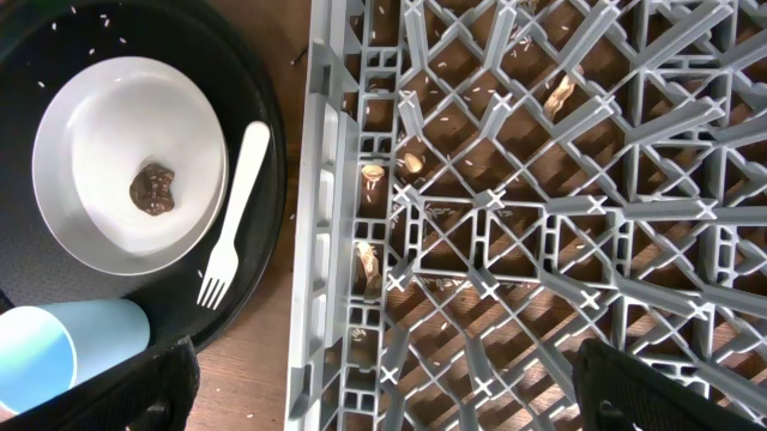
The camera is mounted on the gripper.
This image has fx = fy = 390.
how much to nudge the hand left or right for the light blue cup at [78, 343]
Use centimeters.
left: 21.2 cm
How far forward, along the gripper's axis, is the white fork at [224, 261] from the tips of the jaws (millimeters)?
210 mm
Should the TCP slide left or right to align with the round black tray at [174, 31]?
left
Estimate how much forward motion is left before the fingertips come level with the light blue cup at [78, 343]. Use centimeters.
13.5 cm
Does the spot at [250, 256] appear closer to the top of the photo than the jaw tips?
yes
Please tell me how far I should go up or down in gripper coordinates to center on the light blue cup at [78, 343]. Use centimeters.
down: 12.2 cm
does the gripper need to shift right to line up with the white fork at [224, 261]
no
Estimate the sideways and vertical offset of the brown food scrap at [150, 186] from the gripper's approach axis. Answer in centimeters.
left: 20.2 cm and down: 4.5 cm
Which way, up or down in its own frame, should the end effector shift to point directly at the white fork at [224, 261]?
down
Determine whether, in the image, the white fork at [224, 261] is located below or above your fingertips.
above
